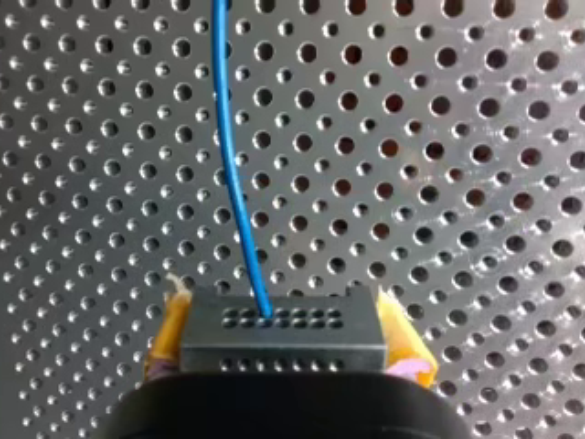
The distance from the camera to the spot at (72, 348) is 32.4 cm.
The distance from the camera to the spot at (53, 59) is 27.6 cm.
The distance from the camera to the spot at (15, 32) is 27.6 cm.
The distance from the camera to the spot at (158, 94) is 27.0 cm.
